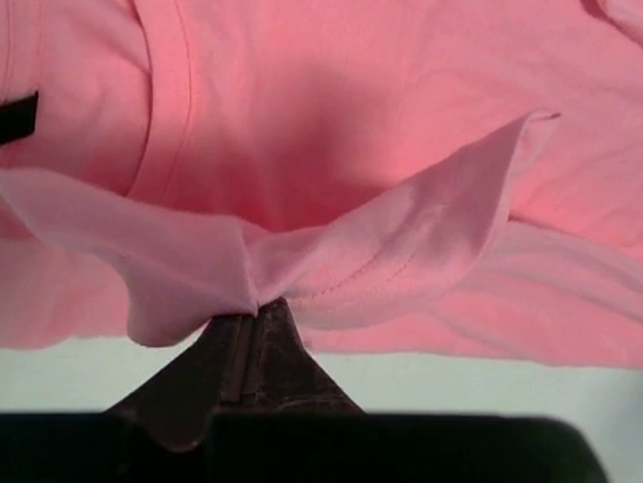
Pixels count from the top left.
Prompt: Please tell me the depth of the surface at column 328, row 274 as seen from the camera.
Response: approx. 0.179 meters

Prompt: How much is the distance from the surface at column 179, row 136 to the surface at column 253, row 333?
Response: approx. 0.167 meters

Prompt: Along the viewing direction, how far away is the surface at column 548, row 98?
Response: approx. 0.354 meters

Prompt: Determine whether the surface at column 596, row 228 is located at a distance greater than 0.25 meters from the camera.
Response: yep

Prompt: Can you tell how far the surface at column 253, row 333 is from the camera?
Response: approx. 0.114 meters

Prompt: How far back from the lens is the surface at column 352, row 15?
Response: approx. 0.276 meters

